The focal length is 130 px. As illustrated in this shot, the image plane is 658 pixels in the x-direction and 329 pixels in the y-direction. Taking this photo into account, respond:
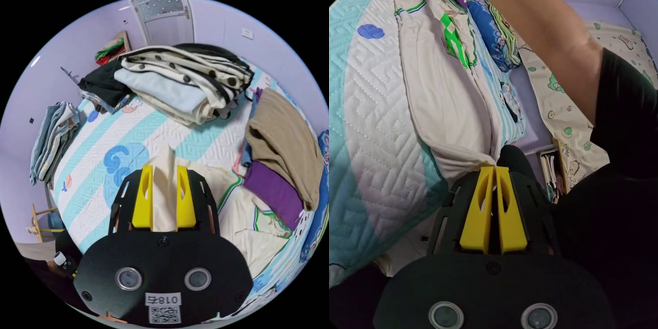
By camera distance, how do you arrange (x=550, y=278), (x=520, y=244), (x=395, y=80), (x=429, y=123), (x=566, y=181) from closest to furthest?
(x=550, y=278)
(x=520, y=244)
(x=395, y=80)
(x=429, y=123)
(x=566, y=181)

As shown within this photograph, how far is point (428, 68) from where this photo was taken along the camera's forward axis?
0.136 m

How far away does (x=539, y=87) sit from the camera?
1037 mm

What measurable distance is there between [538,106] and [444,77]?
112.1 cm

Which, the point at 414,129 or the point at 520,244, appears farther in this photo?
the point at 414,129

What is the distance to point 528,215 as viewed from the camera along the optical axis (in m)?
0.074

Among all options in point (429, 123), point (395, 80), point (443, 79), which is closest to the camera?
point (395, 80)

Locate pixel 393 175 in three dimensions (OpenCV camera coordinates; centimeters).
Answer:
(-8.8, 0.9, 9.5)

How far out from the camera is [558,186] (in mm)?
997

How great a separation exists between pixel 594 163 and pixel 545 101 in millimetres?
795

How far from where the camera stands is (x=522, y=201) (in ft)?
0.275

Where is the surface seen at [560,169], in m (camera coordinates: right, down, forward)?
(0.541, 0.034, 0.979)

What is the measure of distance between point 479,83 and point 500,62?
0.837 m

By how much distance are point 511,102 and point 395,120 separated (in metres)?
0.901

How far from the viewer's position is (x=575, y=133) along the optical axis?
3.628 ft

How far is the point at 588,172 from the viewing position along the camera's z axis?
1.140m

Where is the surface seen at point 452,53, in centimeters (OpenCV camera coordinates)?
(-9.2, -24.1, 21.7)

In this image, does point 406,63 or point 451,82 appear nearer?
point 406,63

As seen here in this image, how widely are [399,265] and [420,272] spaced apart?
0.684 metres

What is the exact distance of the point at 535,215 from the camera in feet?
0.242

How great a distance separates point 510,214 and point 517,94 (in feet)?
4.458

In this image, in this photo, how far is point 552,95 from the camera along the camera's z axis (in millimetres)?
1035

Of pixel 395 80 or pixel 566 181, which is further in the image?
pixel 566 181
